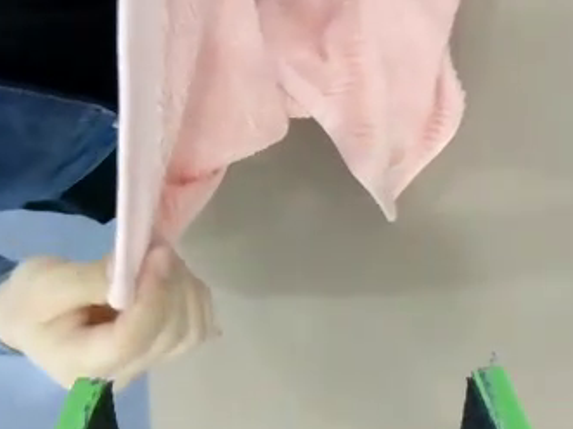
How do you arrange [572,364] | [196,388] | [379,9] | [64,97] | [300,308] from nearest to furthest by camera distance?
1. [379,9]
2. [572,364]
3. [64,97]
4. [300,308]
5. [196,388]

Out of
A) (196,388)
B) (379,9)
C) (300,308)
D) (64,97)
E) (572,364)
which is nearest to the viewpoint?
(379,9)

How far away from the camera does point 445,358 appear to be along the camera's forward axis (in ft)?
1.979

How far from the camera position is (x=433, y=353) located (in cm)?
60.8

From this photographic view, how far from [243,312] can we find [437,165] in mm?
272

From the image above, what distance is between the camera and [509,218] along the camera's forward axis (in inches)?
22.20

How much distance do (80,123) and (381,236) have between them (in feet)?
1.091

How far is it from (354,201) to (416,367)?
0.181m

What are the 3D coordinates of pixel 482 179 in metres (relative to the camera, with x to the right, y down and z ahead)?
(0.184, -0.033, 0.573)

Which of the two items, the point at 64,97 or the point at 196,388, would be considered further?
the point at 196,388

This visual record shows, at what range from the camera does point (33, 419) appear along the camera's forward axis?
2.225m

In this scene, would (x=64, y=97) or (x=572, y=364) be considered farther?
(x=64, y=97)

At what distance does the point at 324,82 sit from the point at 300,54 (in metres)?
0.033

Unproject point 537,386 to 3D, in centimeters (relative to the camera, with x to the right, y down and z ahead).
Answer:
(24.5, 16.8, 56.4)

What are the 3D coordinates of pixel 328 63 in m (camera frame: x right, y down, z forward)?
(0.035, -0.128, 0.522)

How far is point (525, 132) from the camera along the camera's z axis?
0.550 m

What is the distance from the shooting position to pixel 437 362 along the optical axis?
0.608 metres

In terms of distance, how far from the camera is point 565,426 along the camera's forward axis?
0.554 m

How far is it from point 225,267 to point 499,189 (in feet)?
1.028

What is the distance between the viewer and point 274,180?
0.669m

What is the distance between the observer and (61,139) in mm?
621

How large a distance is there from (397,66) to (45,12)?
352 mm

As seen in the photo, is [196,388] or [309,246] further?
[196,388]
